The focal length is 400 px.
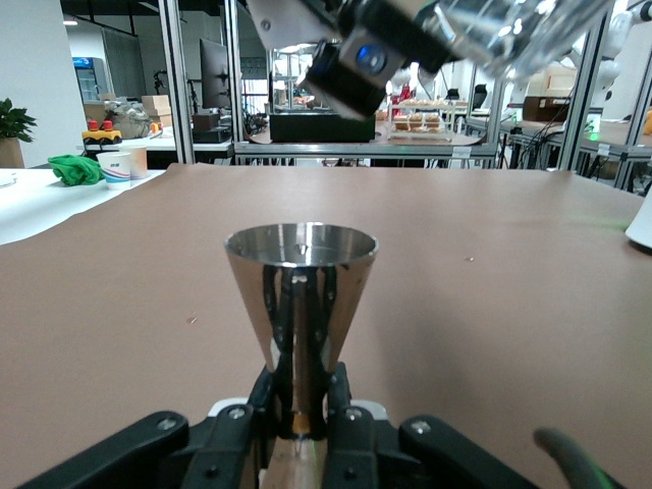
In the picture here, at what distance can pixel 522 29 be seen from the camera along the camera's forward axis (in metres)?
0.226

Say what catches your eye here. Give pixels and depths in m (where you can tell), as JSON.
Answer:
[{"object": "jigger", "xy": [300, 290], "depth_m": 0.112}, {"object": "glass cup", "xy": [509, 32]}]

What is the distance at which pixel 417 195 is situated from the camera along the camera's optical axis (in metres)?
0.902

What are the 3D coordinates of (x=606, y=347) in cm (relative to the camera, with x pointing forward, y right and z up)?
(36.3, 25.7, -9.2)

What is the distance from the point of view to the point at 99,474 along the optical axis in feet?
0.297

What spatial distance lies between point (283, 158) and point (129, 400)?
159.3 centimetres

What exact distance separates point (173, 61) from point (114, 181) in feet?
1.263

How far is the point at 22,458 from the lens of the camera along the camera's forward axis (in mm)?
248

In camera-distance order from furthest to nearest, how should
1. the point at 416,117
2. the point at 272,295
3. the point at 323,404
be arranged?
the point at 416,117
the point at 323,404
the point at 272,295

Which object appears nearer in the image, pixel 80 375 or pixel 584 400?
pixel 584 400

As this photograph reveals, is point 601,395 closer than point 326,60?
No

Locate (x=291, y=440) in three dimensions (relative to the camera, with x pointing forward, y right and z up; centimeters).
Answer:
(13.8, -1.3, -6.7)

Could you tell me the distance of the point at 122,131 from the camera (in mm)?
1902

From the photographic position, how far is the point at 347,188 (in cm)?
95.1

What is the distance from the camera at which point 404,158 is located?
180.3cm

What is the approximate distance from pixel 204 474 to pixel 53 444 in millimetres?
245

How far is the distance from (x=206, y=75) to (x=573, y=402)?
208.0 centimetres

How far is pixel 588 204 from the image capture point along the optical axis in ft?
2.729
